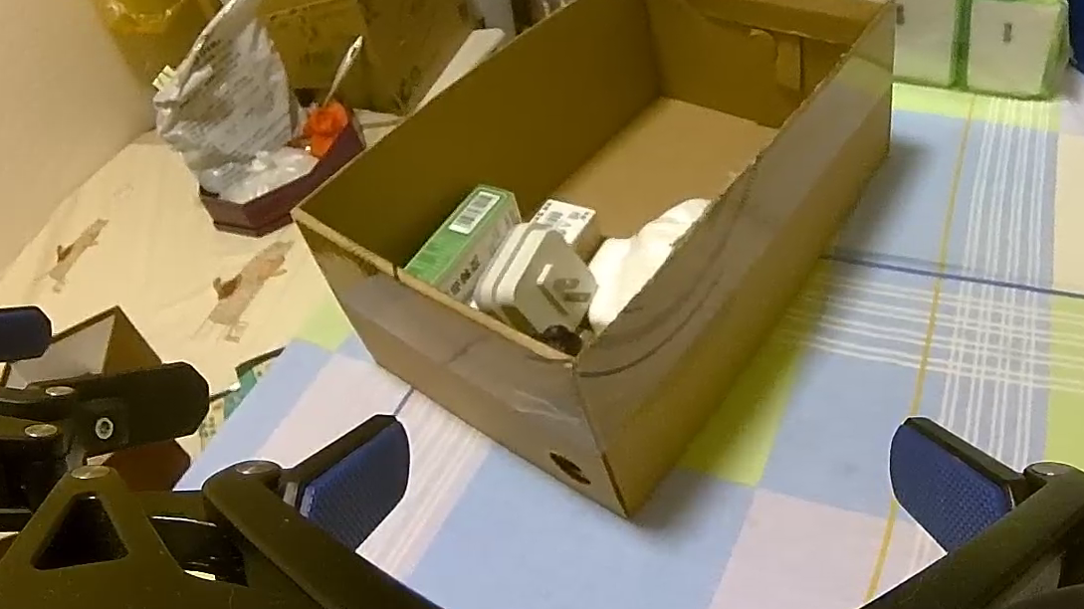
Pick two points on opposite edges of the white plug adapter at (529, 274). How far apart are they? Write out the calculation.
Real size ≈ 6.2 cm
Edge pixels: (491, 257), (590, 302)
Size in the image = √((590 − 491)² + (302 − 257)²) = 109 px
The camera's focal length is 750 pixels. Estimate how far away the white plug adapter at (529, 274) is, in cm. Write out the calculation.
Depth = focal length × real size / size in the image = 750 × 6.2 / 109 = 42.7 cm
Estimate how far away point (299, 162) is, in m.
1.085
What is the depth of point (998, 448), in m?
0.353
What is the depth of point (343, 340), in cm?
48.1
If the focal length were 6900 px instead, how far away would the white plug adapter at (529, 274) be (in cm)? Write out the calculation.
Depth = focal length × real size / size in the image = 6900 × 6.2 / 109 = 392.5 cm
